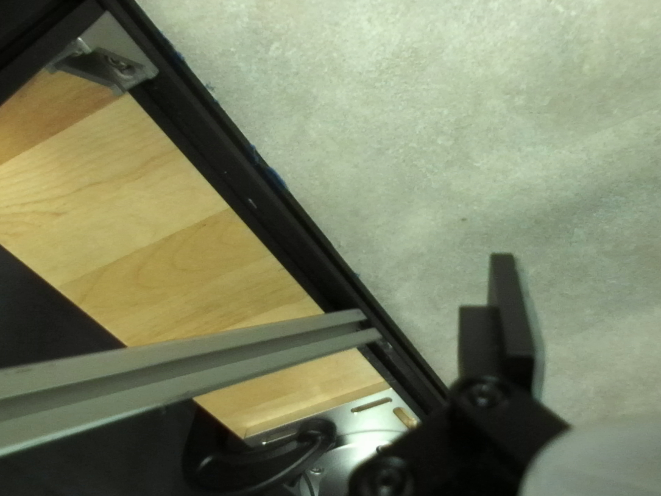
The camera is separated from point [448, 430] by 10.3 centimetres.
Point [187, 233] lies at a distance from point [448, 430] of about 27.6 centimetres.
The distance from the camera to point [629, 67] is 27.0 centimetres.
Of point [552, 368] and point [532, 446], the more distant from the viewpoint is point [552, 368].
